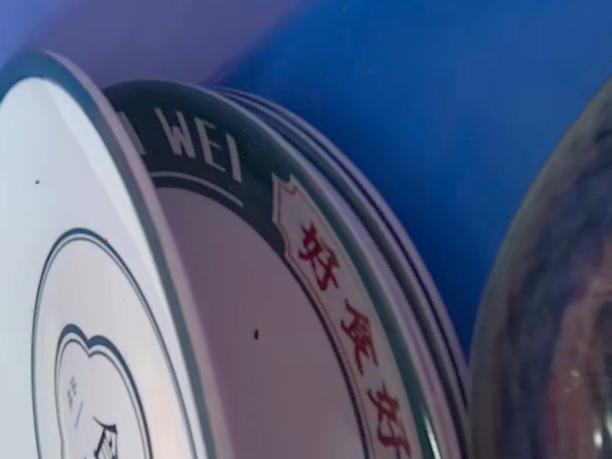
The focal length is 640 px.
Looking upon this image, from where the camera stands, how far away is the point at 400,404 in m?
0.106

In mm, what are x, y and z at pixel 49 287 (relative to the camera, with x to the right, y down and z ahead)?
(-66, 14, 159)

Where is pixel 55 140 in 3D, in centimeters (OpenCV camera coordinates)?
(-5.3, -1.7, 13.5)

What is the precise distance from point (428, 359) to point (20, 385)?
0.130 metres

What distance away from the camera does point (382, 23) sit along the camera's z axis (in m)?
0.145

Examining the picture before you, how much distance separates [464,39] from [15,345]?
140 millimetres

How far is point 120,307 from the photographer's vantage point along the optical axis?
13.2 centimetres

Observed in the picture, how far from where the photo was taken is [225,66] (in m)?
0.173

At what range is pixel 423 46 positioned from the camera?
139mm

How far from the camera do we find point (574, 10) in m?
0.120

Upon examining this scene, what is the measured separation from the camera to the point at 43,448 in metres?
0.176

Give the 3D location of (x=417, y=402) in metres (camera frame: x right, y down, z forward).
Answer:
(0.018, 0.027, 0.104)

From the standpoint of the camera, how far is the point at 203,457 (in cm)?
8.3

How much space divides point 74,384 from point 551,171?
0.119m

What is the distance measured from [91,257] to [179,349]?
5.9 cm

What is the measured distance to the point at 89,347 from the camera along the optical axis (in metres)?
0.147

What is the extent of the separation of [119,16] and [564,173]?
0.095 meters
